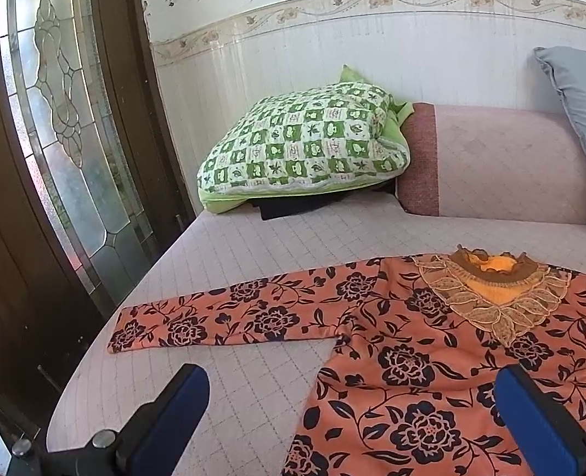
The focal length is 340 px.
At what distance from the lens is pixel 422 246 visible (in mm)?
636

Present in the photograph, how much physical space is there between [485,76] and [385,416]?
0.970 meters

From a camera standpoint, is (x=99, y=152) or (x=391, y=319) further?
(x=99, y=152)

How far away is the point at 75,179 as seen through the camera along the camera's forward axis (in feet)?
2.838

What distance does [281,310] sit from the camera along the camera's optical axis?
53.1 centimetres

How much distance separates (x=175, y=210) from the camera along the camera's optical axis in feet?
4.286

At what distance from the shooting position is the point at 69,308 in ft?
2.721

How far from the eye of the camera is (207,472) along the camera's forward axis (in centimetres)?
31.5

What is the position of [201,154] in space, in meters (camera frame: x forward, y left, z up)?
(1.342, 0.390, 0.348)

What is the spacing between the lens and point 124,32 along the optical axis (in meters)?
0.929

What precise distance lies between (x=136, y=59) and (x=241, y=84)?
0.420 metres

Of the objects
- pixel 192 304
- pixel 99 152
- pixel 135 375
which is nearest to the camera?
pixel 135 375

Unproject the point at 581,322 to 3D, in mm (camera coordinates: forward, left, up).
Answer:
(359, -434, -122)

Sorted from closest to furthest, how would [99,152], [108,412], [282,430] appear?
[282,430], [108,412], [99,152]

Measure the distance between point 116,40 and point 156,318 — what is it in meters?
0.981

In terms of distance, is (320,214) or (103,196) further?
(103,196)

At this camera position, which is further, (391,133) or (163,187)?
(163,187)

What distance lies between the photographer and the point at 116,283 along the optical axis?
3.355 feet

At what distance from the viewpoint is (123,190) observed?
105.3 centimetres

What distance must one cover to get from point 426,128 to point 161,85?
98.1 centimetres

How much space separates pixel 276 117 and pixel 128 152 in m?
0.622

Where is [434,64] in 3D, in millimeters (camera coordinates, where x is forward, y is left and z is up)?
(855, -400, 539)

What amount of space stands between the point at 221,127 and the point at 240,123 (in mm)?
427
